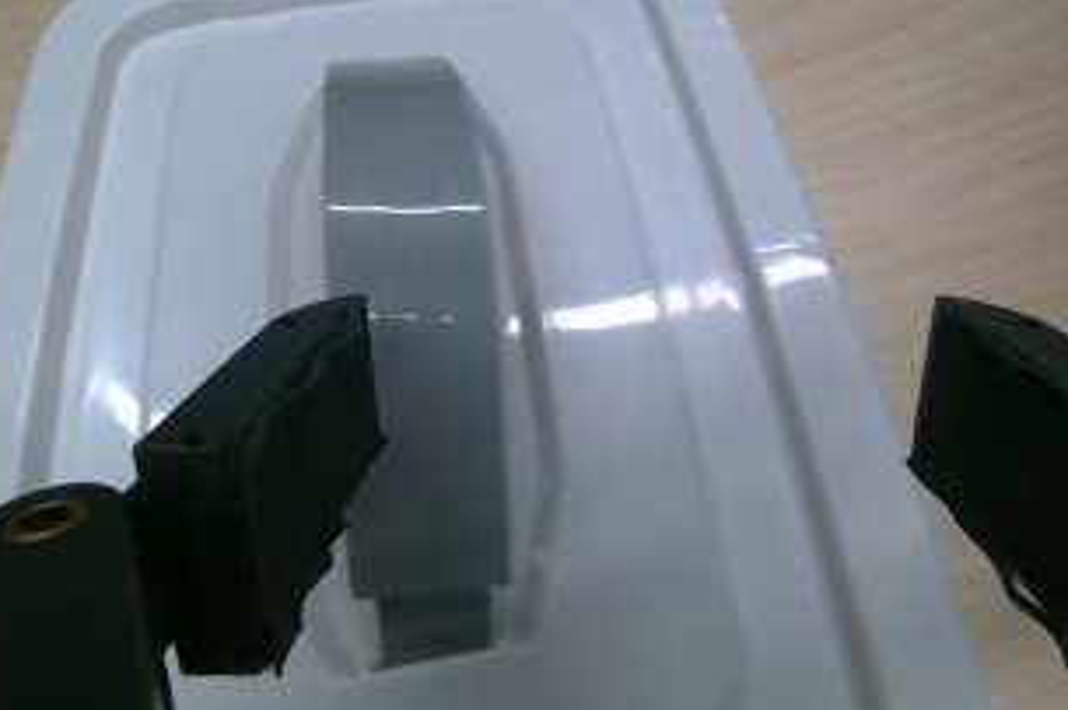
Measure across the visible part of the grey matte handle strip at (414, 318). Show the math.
Physical size ≈ 10.8 cm
Edges: (403, 64), (429, 655)
Size in the image = √((429 − 403)² + (655 − 64)²) = 592 px
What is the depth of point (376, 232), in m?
0.120
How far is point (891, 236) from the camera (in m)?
0.169
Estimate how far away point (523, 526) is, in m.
0.135
